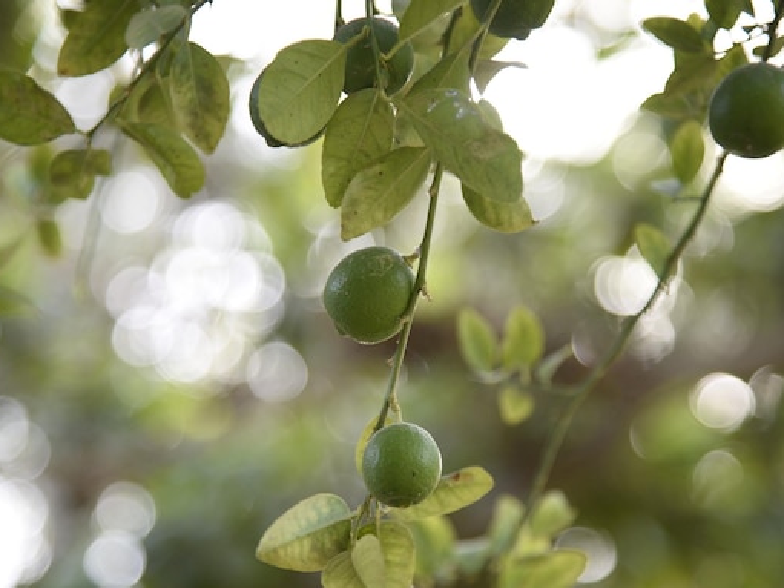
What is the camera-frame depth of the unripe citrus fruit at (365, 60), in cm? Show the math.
Edge pixels: (337, 29), (403, 85)
True size parallel to the image plane ≈ 3.6 cm
Size in the image = √((403 - 337)² + (85 - 29)²) = 87 px
Focal length ≈ 2280 px
Depth = focal length × true size / size in the image = 2280 × 3.6 / 87 = 94.3 cm
